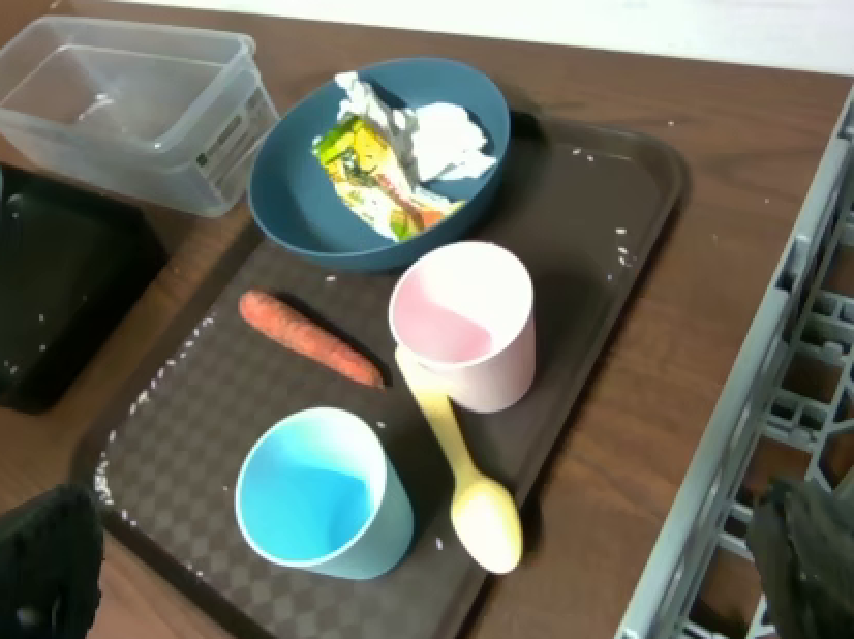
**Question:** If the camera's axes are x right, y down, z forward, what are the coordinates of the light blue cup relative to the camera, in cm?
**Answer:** (-4.7, 12.4, 36.1)

